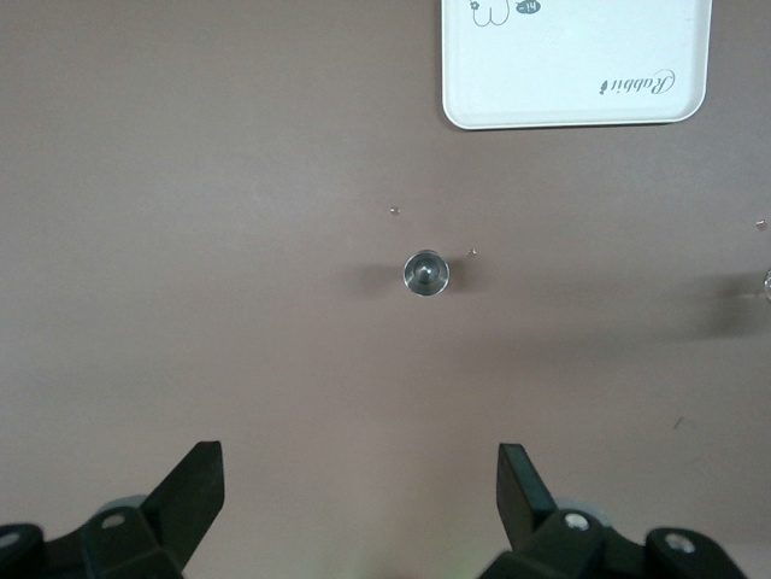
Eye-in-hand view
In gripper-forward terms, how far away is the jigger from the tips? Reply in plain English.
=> The fingertips would come level with the jigger after a forward move of 43.6 cm.
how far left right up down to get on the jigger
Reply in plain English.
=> For a straight-on approach to the jigger, shift the end effector 5.6 cm to the right and 5.0 cm up.
